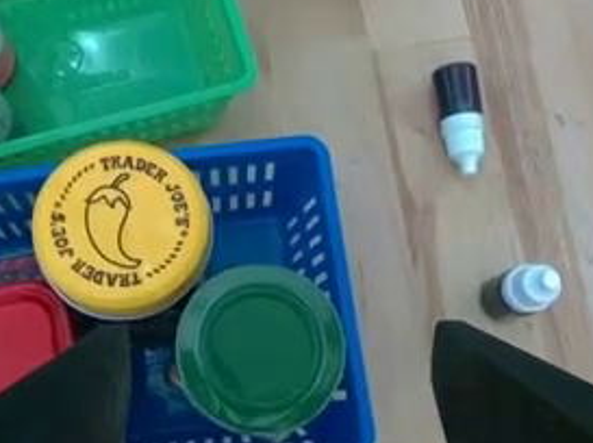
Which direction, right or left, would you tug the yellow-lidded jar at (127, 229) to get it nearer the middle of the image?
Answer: Right.
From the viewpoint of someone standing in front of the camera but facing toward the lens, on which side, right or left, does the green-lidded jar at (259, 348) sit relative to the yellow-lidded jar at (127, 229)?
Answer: Left.
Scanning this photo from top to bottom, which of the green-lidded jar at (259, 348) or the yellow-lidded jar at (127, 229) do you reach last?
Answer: The green-lidded jar.
